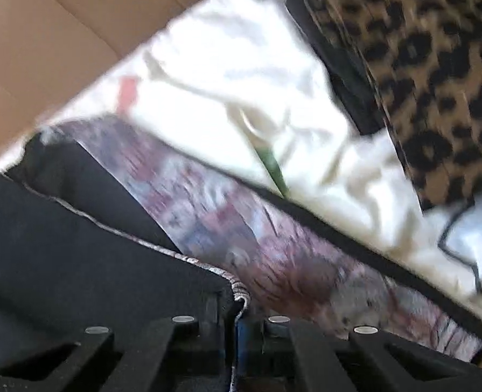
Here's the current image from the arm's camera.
<question>Estimate depth: point x=79, y=114. I need it in cm. Number only.</question>
<answer>48.9</answer>
<question>Where along the depth axis is the folded leopard-print garment at x=440, y=19, counting from the camera (cm)? Number only.</question>
<answer>19.5</answer>
<question>Estimate the distance from the camera to point x=84, y=166. I need it in cm. Number only.</question>
<answer>36.4</answer>
<question>What depth does the camera see point x=347, y=239 at (cm)? Number only.</question>
<answer>20.2</answer>
<question>From the camera, how far is point x=139, y=204 (cm)? Number only.</question>
<answer>30.4</answer>
<question>whether point x=429, y=87 is farther from the viewer than point x=161, y=345</question>
<answer>yep</answer>
